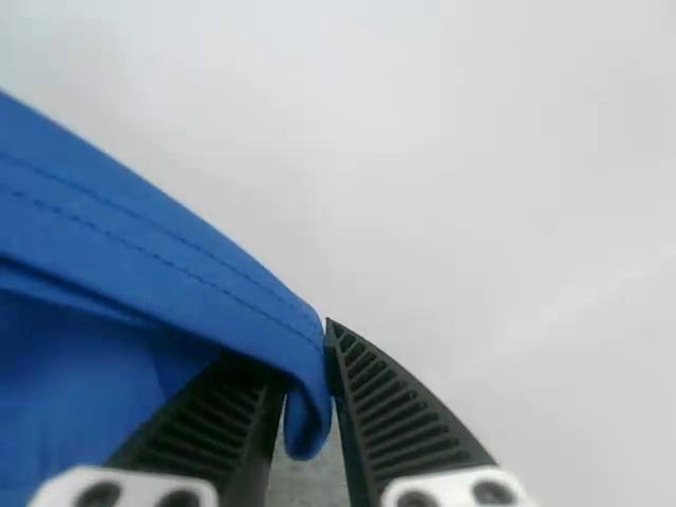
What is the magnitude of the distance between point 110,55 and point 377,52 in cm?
22.7

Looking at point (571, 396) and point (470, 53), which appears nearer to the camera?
point (470, 53)

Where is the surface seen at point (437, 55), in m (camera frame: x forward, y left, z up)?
(0.413, -0.077, 0.172)

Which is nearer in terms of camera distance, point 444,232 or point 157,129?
point 157,129

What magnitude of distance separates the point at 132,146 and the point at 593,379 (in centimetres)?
56.7

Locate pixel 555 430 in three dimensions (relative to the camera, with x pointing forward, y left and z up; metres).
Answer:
(0.579, -0.250, -0.214)

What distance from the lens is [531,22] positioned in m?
0.397

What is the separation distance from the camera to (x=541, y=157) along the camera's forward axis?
47.5 centimetres

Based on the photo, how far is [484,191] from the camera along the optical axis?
19.75 inches

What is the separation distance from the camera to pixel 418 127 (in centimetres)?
45.5

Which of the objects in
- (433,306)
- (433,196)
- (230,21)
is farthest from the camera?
(433,306)

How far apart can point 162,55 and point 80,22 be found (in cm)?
6.5

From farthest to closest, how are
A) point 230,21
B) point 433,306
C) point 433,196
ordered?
point 433,306, point 433,196, point 230,21

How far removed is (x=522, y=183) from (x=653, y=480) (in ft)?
1.123

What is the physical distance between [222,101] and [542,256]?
0.393 m

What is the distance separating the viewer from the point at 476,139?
463mm

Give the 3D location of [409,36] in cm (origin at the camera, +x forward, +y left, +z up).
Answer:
(40.4, -5.1, 18.4)

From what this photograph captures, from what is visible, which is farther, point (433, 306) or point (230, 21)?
point (433, 306)

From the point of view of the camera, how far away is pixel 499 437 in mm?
622

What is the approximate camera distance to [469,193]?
1.653 ft

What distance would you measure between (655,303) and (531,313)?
0.454ft

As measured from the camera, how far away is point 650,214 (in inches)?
20.73

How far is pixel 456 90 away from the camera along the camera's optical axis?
0.431 meters
